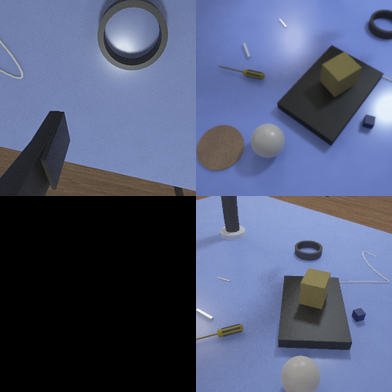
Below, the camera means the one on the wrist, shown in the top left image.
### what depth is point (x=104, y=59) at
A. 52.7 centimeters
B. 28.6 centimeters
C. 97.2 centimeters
B

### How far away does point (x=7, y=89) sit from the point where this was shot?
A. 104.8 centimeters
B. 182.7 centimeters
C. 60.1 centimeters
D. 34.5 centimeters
D

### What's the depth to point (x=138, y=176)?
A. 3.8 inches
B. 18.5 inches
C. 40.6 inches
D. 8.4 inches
B

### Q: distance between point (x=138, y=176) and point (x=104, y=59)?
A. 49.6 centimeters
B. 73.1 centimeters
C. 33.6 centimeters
C

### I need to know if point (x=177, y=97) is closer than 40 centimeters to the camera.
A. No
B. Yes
B

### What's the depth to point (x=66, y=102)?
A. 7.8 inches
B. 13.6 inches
B

